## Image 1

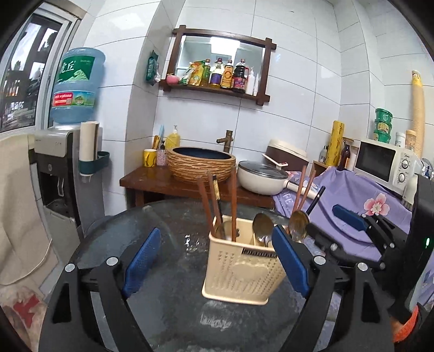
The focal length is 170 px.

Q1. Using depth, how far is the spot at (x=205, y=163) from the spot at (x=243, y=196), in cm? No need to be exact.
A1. 24 cm

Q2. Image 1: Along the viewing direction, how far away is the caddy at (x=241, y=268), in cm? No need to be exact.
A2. 23 cm

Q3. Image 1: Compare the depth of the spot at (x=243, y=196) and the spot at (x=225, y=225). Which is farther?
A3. the spot at (x=243, y=196)

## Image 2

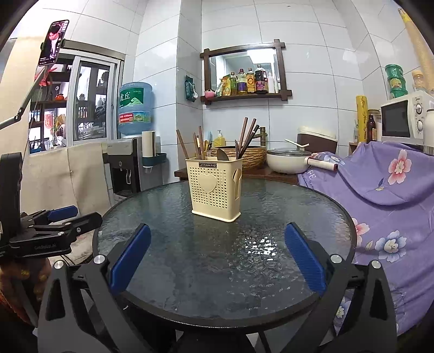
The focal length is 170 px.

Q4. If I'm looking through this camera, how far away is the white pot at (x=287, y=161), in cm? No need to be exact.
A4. 86 cm

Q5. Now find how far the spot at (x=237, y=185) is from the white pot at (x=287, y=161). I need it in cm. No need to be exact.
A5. 56 cm

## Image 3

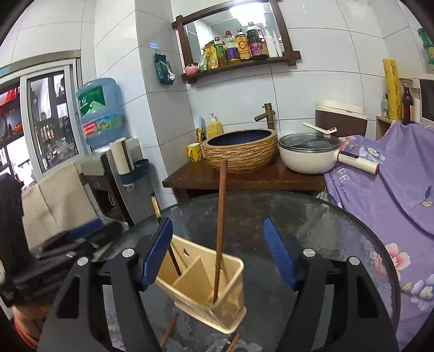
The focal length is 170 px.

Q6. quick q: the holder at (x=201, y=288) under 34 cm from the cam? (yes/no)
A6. yes

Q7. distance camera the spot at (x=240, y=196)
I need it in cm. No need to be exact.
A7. 61 cm

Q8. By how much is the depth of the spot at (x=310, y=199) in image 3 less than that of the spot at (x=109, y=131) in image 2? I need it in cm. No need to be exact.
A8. 63 cm

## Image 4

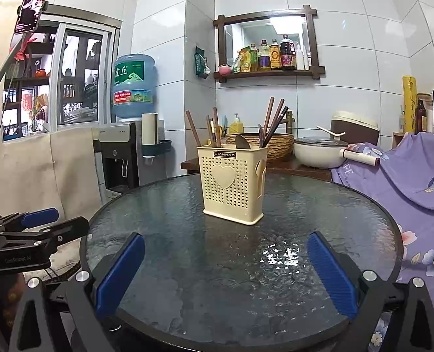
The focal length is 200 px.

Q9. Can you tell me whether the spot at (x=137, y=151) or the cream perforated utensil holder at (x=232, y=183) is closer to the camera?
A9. the cream perforated utensil holder at (x=232, y=183)

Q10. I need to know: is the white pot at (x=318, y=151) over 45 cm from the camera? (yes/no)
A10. yes

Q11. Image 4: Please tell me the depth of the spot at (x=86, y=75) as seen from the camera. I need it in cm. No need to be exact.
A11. 104 cm

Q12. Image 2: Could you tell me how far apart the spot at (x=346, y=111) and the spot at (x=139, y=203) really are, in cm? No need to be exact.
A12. 155 cm

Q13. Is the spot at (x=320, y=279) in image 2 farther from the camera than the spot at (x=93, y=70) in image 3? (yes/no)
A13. no

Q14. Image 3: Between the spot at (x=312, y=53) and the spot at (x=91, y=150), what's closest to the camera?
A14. the spot at (x=312, y=53)

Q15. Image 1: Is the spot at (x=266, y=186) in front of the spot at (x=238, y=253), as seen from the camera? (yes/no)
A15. no

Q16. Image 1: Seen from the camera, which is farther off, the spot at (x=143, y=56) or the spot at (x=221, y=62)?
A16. the spot at (x=221, y=62)

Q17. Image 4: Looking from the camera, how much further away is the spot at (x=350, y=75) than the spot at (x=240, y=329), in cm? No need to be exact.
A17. 82 cm

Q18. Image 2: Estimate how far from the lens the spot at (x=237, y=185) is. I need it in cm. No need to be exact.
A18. 42 cm

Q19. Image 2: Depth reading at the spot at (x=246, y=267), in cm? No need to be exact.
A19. 25 cm

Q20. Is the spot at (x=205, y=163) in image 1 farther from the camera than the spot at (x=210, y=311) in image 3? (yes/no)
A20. yes

